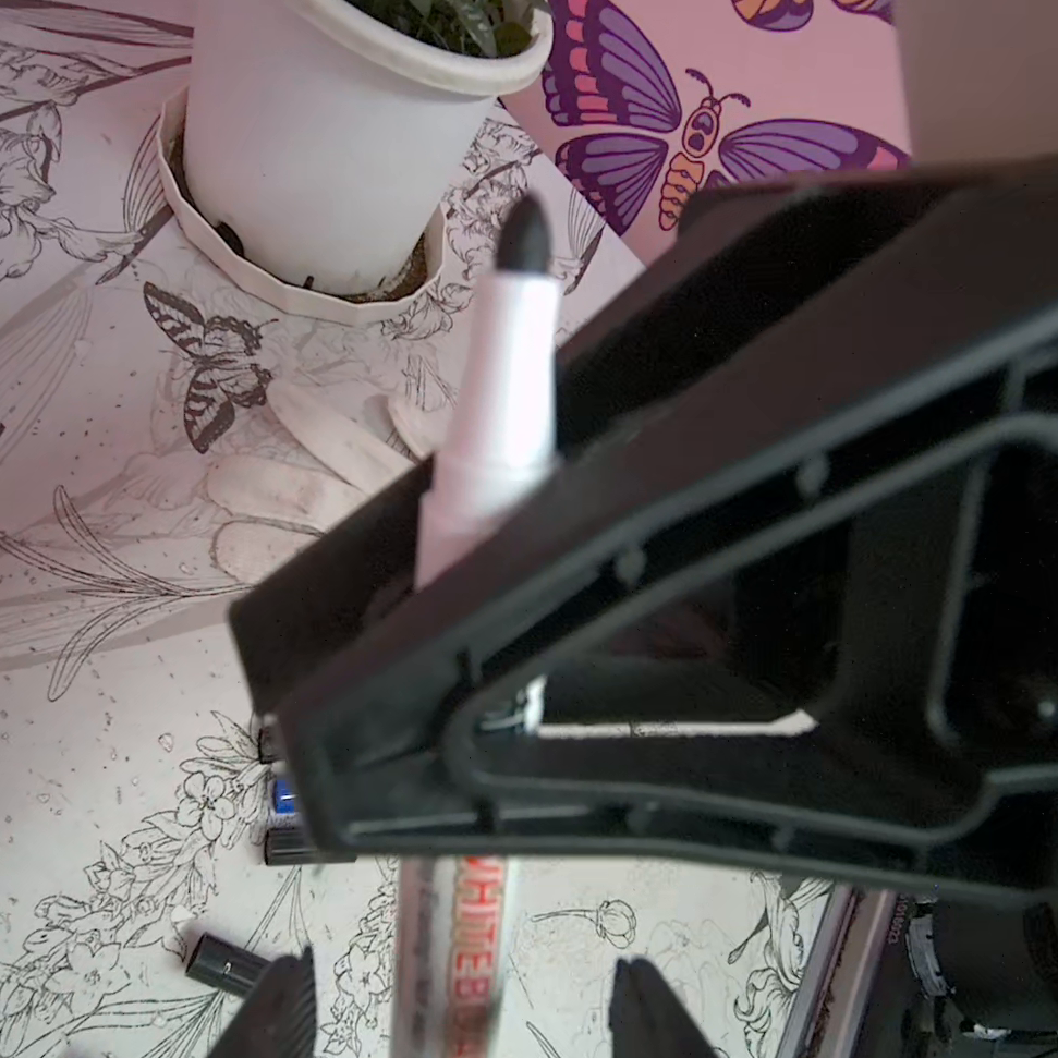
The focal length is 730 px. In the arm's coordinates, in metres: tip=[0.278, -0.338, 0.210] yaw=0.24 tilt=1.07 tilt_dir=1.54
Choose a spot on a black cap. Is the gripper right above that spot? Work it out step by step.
Black cap: pixel (223, 967)
Going straight down, the gripper lands at: (469, 999)
Offset right in the picture ≈ -0.002 m
Offset up in the picture ≈ 0.018 m
Picture right, in the arm's axes = (cos(yaw), sin(yaw)) = (cos(0.24), sin(0.24)) = (0.971, 0.238)
Picture up, in the arm's axes = (-sin(yaw), cos(yaw)) = (-0.238, 0.971)
Move = offset right * picture right + offset up * picture up = -0.002 * (0.971, 0.238) + 0.018 * (-0.238, 0.971) = (-0.006, 0.017) m
Goal = tip + move = (0.278, -0.338) + (-0.006, 0.017) = (0.272, -0.321) m
Length of the move = sqrt((-0.006)^2 + 0.017^2) = 0.018 m
Lined up (within 0.02 m)? 0.018 < 0.02, so yes
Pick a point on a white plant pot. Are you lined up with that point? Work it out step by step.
White plant pot: pixel (340, 113)
Going straight down, the gripper lands at: (469, 999)
Offset right in the picture ≈ -0.018 m
Offset up in the picture ≈ 0.312 m
Picture right, in the arm's axes = (cos(yaw), sin(yaw)) = (cos(0.24), sin(0.24)) = (0.971, 0.238)
Picture up, in the arm's axes = (-sin(yaw), cos(yaw)) = (-0.238, 0.971)
Move = offset right * picture right + offset up * picture up = -0.018 * (0.971, 0.238) + 0.312 * (-0.238, 0.971) = (-0.092, 0.299) m
Goal = tip + move = (0.278, -0.338) + (-0.092, 0.299) = (0.186, -0.039) m
Length of the move = sqrt((-0.092)^2 + 0.299^2) = 0.313 m
Lined up (within 0.02 m)? 0.313 >= 0.02, so no
